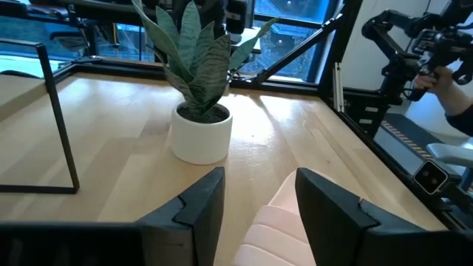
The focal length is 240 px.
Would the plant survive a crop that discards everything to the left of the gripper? no
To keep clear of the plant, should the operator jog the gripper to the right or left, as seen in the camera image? right
